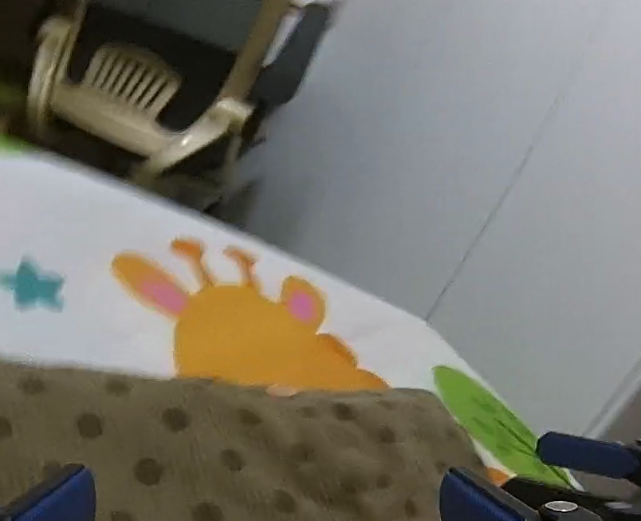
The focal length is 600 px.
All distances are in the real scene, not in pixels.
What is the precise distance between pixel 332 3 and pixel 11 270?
56.43 inches

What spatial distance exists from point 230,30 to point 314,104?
330 millimetres

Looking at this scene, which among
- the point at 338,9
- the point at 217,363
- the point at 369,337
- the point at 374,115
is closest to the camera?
the point at 217,363

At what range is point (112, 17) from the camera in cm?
118.2

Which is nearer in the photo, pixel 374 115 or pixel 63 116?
pixel 63 116

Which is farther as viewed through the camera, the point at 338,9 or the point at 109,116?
the point at 338,9

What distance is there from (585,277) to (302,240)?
0.760 meters

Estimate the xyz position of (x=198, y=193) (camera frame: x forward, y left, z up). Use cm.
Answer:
(129.9, 26.7, 15.0)

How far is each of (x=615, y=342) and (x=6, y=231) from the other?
0.806m

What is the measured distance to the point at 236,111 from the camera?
3.733 feet

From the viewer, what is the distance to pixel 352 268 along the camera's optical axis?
1.315 meters

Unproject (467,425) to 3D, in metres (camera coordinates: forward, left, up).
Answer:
(0.466, -0.122, -0.131)

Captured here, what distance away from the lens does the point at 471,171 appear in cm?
110.0

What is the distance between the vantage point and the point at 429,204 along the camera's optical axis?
1.173 m

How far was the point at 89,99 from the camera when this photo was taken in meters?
1.130

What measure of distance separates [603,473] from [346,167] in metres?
1.169

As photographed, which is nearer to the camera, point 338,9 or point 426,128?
point 426,128

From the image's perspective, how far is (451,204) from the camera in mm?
1126

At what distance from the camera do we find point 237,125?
115.2 cm

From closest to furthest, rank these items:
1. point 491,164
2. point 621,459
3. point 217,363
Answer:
point 621,459 < point 217,363 < point 491,164

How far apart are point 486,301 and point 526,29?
524 millimetres

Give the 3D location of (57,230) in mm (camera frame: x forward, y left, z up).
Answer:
(402, 188, 25)

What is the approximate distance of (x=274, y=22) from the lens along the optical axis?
42.19 inches
